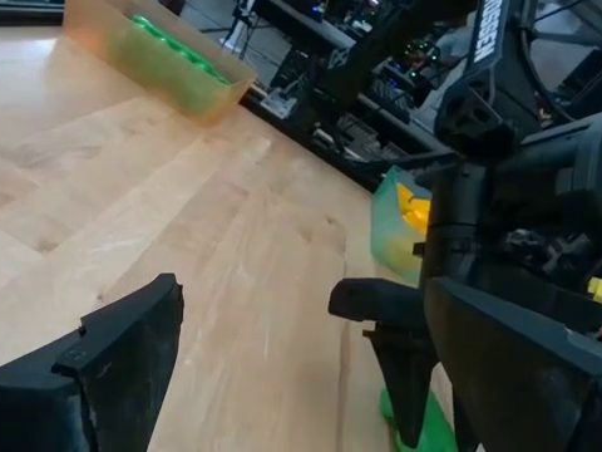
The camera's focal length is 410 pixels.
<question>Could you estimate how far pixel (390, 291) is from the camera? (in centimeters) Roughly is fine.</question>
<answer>~26 centimetres</answer>
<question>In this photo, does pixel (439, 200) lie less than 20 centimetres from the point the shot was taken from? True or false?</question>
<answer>false</answer>
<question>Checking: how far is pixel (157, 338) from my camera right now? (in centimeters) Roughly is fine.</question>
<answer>~8 centimetres</answer>
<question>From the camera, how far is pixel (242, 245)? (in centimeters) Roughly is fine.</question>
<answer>~40 centimetres</answer>
